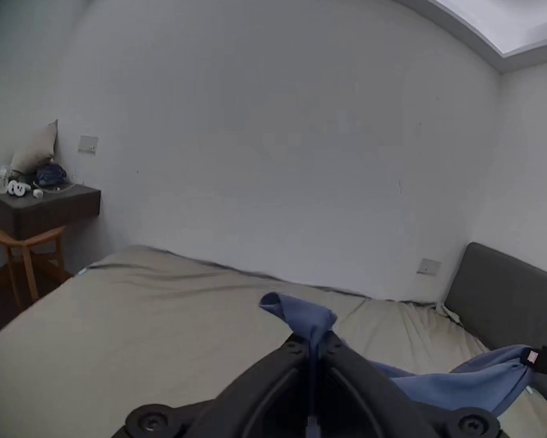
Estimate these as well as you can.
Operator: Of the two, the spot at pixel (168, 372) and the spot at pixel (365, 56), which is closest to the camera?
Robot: The spot at pixel (168, 372).
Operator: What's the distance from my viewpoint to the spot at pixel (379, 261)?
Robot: 113.4 cm.
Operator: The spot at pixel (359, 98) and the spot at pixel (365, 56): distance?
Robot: 26.3 cm.
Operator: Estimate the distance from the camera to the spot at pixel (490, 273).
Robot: 83.2 cm.
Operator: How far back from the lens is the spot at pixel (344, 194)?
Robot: 107.5 cm.
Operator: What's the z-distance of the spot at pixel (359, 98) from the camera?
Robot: 98.3 cm.
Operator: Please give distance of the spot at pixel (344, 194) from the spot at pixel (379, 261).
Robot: 43.3 cm.
